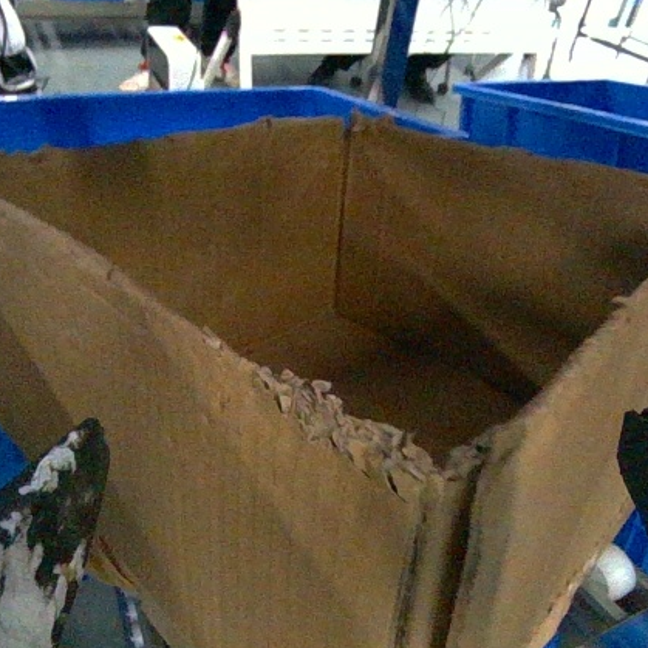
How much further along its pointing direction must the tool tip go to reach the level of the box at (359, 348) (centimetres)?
Still 35.8 centimeters.

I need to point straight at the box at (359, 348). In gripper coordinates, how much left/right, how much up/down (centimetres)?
It's 2.7 centimeters to the right and 23.6 centimeters down in the gripper's frame.

